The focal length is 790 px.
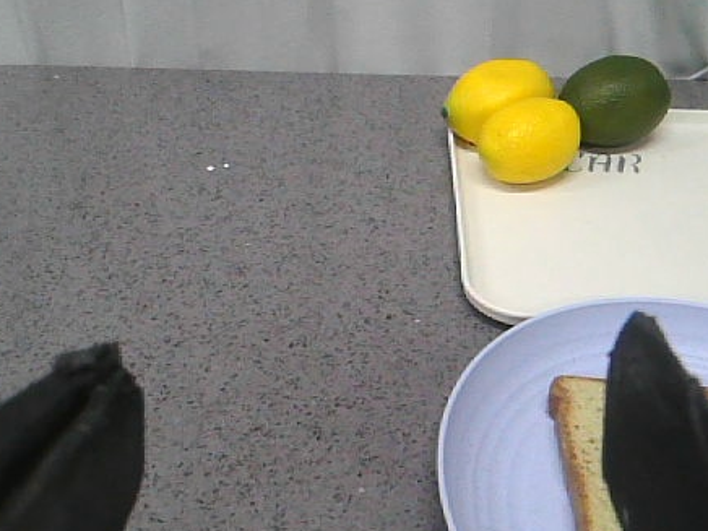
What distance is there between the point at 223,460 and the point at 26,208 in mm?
265

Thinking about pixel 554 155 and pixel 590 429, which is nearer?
pixel 590 429

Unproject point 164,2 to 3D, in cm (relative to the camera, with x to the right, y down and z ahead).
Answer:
(-16.3, -22.8, 69.2)

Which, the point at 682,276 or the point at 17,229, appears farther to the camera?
the point at 17,229

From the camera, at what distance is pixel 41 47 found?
28.49 inches

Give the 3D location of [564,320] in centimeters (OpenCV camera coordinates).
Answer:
(10.6, 2.8, 39.9)

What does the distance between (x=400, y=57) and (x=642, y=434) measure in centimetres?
66.4

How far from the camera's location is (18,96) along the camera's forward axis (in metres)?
0.683

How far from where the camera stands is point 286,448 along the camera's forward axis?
0.371 m

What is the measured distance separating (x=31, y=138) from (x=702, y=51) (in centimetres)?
58.0

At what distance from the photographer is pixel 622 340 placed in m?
0.109

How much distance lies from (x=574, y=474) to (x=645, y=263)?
0.193 meters

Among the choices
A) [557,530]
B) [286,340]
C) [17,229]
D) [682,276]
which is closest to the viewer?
[557,530]

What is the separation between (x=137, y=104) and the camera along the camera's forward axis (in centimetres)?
66.9

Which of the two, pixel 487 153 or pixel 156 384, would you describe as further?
pixel 487 153

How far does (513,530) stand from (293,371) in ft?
0.451

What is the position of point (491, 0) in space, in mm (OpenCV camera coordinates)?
(122, -235, 693)

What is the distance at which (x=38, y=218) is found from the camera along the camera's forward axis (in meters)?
0.529

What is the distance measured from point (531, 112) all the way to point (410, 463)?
0.275m

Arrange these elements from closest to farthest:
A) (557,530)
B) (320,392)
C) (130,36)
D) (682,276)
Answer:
(557,530), (320,392), (682,276), (130,36)

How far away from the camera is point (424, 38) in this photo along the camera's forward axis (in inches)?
28.23

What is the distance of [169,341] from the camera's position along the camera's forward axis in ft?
1.413

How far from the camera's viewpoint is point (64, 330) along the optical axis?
0.438 m
